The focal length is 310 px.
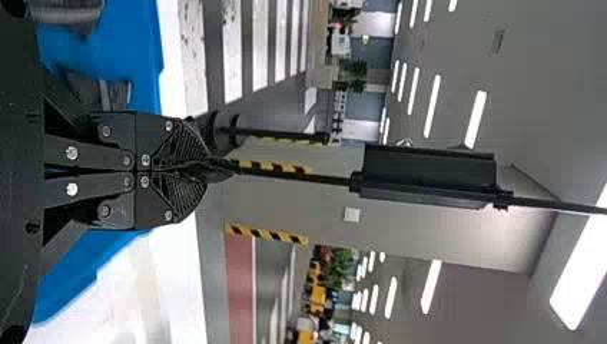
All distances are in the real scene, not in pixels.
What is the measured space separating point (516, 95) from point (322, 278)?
1015.8 centimetres

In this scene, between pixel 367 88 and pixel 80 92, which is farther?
pixel 367 88

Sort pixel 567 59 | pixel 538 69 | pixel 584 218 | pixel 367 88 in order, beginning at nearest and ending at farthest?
pixel 584 218
pixel 567 59
pixel 538 69
pixel 367 88

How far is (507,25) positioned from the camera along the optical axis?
11.673ft

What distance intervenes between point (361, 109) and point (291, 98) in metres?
7.72

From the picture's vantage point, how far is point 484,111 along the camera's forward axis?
12.738ft

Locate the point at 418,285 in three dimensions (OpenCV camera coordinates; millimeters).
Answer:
(2145, 2151, 5760)

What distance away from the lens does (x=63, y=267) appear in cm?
31.8

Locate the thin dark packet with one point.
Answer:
[218, 165]

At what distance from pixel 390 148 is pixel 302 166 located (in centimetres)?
100.4

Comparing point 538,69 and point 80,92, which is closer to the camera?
point 80,92

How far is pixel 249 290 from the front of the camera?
4.07 metres

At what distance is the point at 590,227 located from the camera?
2.00 meters

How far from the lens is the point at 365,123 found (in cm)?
1262.6

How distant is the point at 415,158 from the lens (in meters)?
1.72

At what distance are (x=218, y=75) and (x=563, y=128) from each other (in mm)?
2742

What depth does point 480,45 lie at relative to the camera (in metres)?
4.27

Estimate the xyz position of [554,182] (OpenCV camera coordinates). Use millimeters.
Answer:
(1974, 94, 2414)
